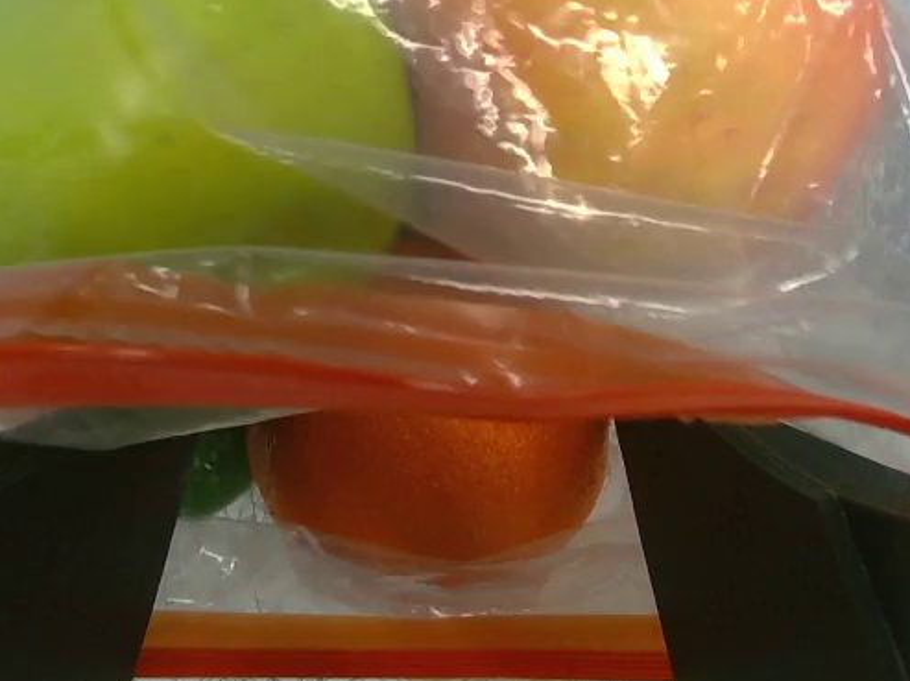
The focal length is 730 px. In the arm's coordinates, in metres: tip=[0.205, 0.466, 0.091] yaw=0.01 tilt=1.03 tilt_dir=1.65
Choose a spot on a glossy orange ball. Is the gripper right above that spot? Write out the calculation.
Glossy orange ball: pixel (431, 484)
Spot straight below the gripper: (435, 374)
Error right in the image ≈ 0.007 m
Error up in the image ≈ -0.021 m
Image right, in the arm's axes = (cos(yaw), sin(yaw)) = (cos(0.01), sin(0.01)) = (1.000, 0.010)
Image up, in the arm's axes = (-sin(yaw), cos(yaw)) = (-0.010, 1.000)
Move = error right · image right + error up · image up = 0.007 · (1.000, 0.010) + (-0.021) · (-0.010, 1.000) = (0.007, -0.021) m
Target = tip + move = (0.205, 0.466) + (0.007, -0.021) = (0.212, 0.445) m
Length of the move = √(0.007² + (-0.021)²) = 0.022 m
Lined up (within 0.02 m)? 0.022 ≥ 0.02, so no
